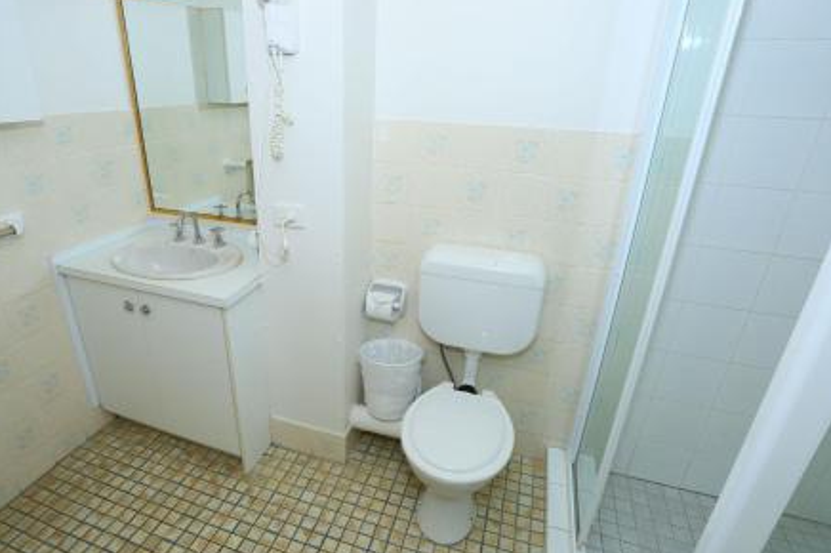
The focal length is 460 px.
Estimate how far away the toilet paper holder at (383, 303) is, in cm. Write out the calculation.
Edges: (385, 278), (385, 323)
Physical size: about 17.6 cm
Size in the image = 323 - 278 = 45 px
Depth = focal length * physical size / size in the image = 460 * 17.6 / 45 = 179.9 cm
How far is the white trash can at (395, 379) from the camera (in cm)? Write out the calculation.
Edges: (391, 337), (391, 421)
Physical size: about 33.7 cm
Size in the image = 421 - 337 = 84 px
Depth = focal length * physical size / size in the image = 460 * 33.7 / 84 = 184.5 cm
